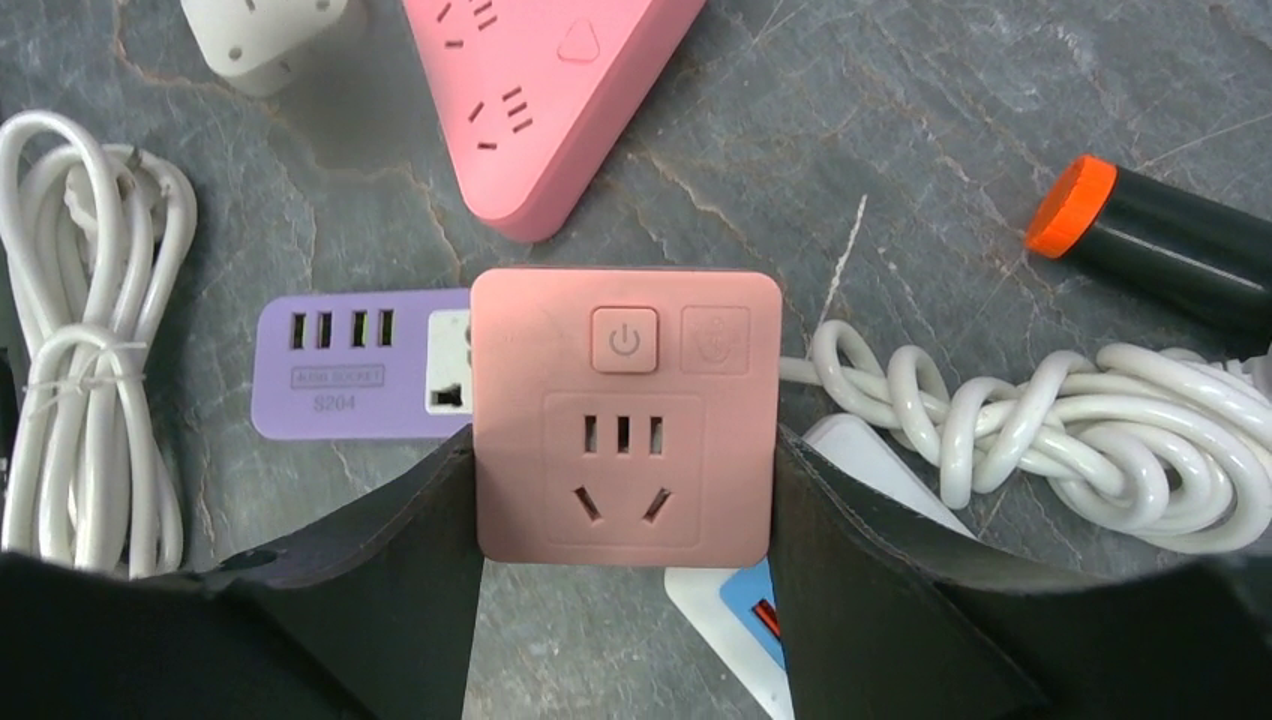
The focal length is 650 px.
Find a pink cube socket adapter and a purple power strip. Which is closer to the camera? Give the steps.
Pink cube socket adapter: pixel (624, 356), depth ≈ 12.7 cm
Purple power strip: pixel (342, 378), depth ≈ 21.2 cm
Compare the depths: 12.7 < 21.2
Closer: pink cube socket adapter
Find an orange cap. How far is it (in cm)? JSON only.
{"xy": [1071, 206], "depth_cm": 19.5}
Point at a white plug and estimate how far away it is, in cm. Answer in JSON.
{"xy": [263, 38], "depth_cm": 25.4}
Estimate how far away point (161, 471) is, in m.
0.236
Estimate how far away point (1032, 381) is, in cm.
18.1
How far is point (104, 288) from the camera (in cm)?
22.9
